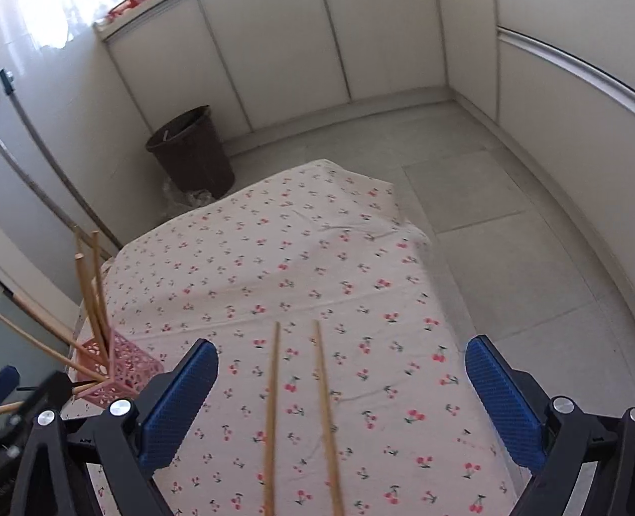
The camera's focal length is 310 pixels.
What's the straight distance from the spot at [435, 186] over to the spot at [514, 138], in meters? 0.294 m or so.
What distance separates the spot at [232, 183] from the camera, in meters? 1.102 m from the camera.
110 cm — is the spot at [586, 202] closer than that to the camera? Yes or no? Yes.
